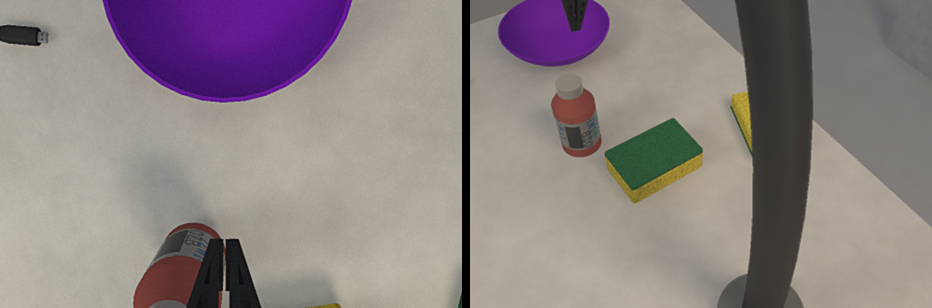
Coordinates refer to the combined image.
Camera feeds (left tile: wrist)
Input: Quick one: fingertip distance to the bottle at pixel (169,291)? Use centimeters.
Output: 6.8 centimeters
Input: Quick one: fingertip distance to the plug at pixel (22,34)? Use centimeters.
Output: 23.0 centimeters
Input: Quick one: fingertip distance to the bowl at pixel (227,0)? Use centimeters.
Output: 18.6 centimeters
